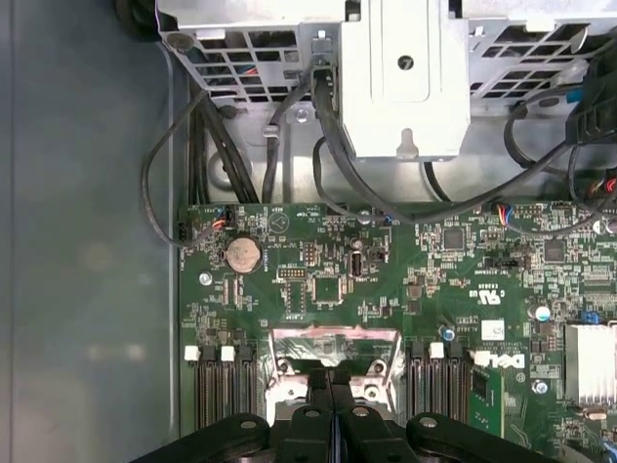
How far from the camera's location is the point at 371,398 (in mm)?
217

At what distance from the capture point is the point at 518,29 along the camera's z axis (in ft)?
0.517

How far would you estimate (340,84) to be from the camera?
15.1 centimetres

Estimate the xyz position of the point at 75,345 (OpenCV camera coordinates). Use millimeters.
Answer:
(-84, 41, 137)

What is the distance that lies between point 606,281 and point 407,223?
0.123 meters

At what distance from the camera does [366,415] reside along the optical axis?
110mm

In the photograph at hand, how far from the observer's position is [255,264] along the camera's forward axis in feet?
0.734

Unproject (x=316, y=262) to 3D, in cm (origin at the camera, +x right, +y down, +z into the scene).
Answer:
(0.5, 1.8, 22.8)

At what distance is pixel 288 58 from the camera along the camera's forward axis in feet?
0.596

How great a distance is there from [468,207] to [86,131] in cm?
18.9

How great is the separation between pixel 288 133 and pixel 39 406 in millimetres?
187

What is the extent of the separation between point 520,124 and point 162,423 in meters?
0.275

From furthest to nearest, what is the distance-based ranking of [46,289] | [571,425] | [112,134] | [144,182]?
[571,425], [144,182], [112,134], [46,289]

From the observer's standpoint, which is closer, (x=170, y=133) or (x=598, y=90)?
(x=598, y=90)

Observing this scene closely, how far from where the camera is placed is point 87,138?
0.146 meters

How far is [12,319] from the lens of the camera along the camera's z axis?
109 millimetres

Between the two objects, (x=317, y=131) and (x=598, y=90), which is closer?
(x=598, y=90)

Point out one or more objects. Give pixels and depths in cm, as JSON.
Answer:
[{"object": "green motherboard", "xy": [388, 281], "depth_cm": 22.7}]
